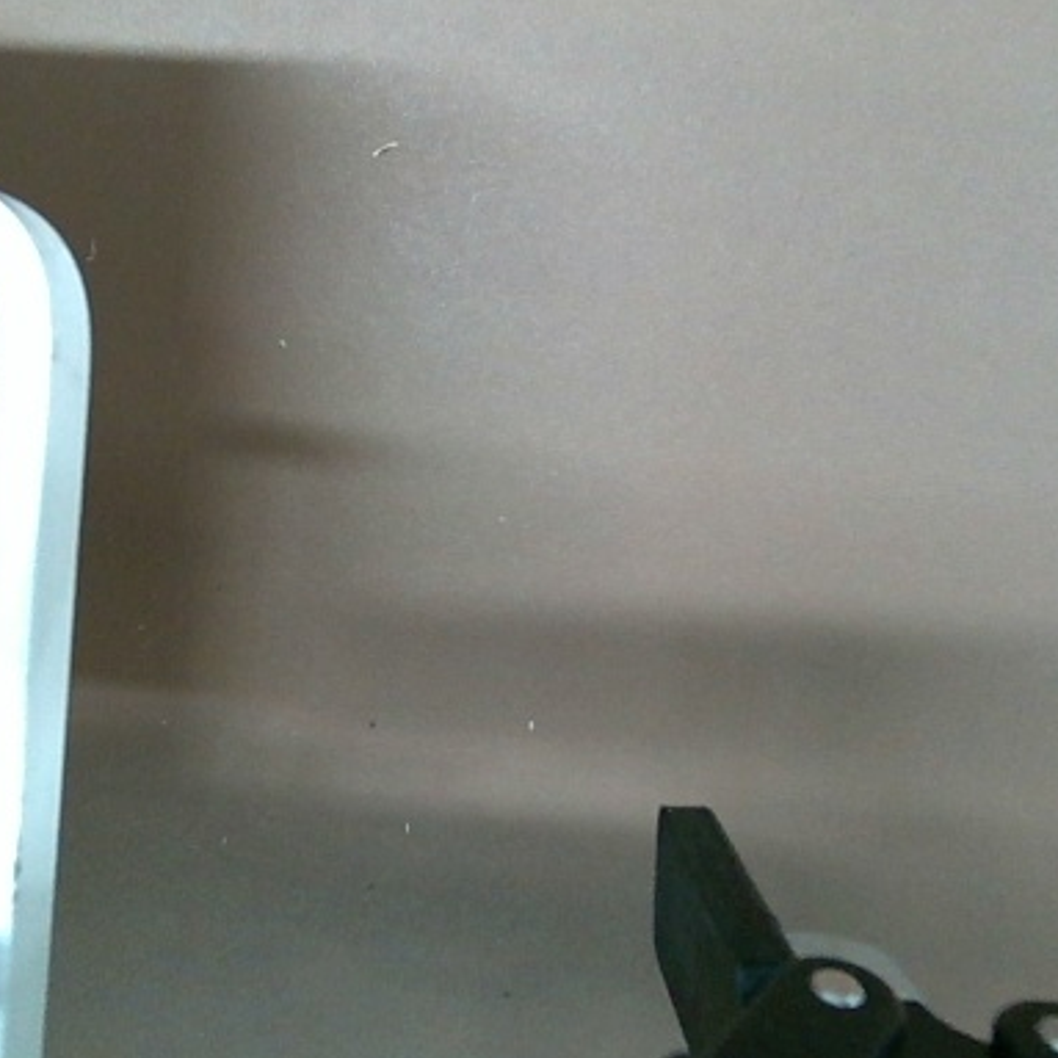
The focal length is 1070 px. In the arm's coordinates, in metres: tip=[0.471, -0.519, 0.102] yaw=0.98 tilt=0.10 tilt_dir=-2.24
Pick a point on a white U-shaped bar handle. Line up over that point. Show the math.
White U-shaped bar handle: pixel (31, 288)
Going straight down, the gripper lands at: (414, 632)
Error right in the image ≈ -0.023 m
Error up in the image ≈ 0.081 m
Image right, in the arm's axes = (cos(yaw), sin(yaw)) = (cos(0.98), sin(0.98)) = (0.557, 0.830)
Image up, in the arm's axes = (-sin(yaw), cos(yaw)) = (-0.830, 0.557)
Move = error right × image right + error up × image up = -0.023 × (0.557, 0.830) + 0.081 × (-0.830, 0.557) = (-0.080, 0.026) m
New position = tip + move = (0.471, -0.519) + (-0.080, 0.026) = (0.391, -0.493) m
Distance to move = √((-0.080)² + 0.026²) = 0.084 m
Already lined up (within 0.02 m)? 0.084 ≥ 0.02, so no
